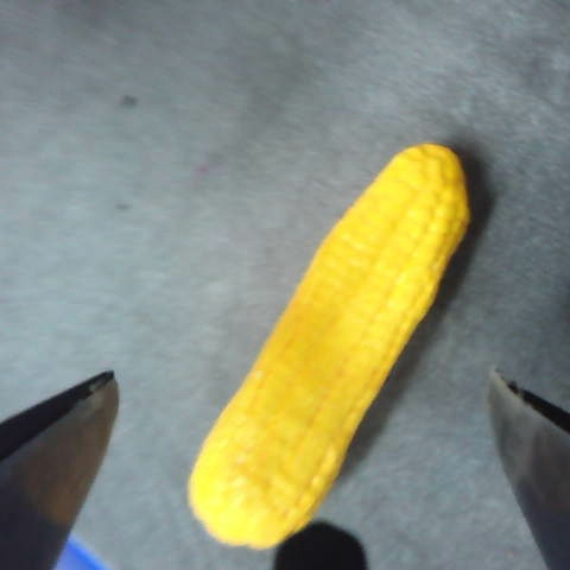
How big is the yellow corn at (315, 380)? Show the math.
Actual size ≈ 13.4 cm
Edges: (221, 541), (451, 153)
Size in the image = √((451 − 221)² + (541 − 153)²) = 451 px
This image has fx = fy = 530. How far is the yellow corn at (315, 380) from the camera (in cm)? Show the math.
Distance = focal length × actual size / size in the image = 530 × 13.4 / 451 = 15.7 cm
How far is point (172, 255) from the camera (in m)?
0.205
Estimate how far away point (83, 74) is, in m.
0.218
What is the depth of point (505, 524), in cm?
17.4
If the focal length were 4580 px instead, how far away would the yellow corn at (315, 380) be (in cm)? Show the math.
Distance = focal length × actual size / size in the image = 4580 × 13.4 / 451 = 136.1 cm
